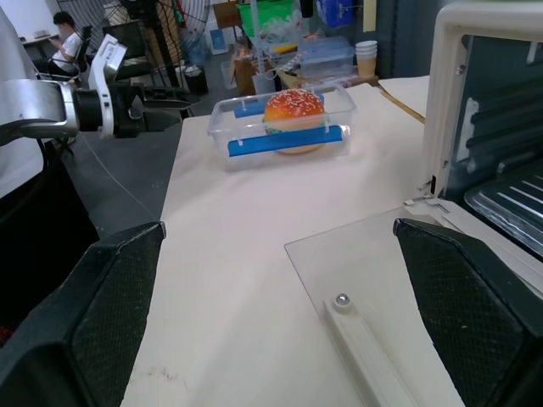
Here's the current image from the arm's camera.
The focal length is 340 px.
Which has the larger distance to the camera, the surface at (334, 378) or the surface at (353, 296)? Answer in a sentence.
When the surface at (334, 378) and the surface at (353, 296) are compared by camera distance, the farther is the surface at (353, 296).
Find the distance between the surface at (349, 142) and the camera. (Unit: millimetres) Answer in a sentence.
Looking through the camera, the surface at (349, 142) is about 494 millimetres away.
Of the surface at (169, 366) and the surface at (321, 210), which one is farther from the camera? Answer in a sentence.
Of the surface at (321, 210) and the surface at (169, 366), the more distant from the viewpoint is the surface at (321, 210).
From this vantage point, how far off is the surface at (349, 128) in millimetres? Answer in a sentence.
The surface at (349, 128) lies at roughly 443 millimetres from the camera.
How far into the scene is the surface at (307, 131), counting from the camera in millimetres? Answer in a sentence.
Along the camera's viewing axis, the surface at (307, 131) is 435 millimetres out.
